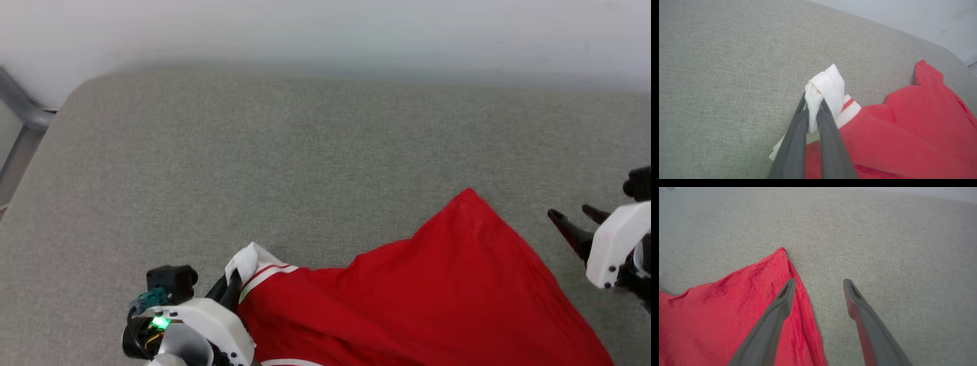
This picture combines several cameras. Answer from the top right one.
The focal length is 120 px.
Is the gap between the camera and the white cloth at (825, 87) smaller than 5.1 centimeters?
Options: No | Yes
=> No
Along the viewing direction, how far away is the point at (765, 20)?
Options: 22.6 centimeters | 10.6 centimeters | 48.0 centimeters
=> 22.6 centimeters
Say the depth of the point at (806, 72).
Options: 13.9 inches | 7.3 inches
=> 7.3 inches
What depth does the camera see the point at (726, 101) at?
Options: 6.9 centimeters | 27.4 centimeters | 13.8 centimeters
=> 13.8 centimeters
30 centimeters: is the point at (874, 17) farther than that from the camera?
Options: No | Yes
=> Yes
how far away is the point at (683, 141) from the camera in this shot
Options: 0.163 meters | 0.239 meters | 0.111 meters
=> 0.111 meters
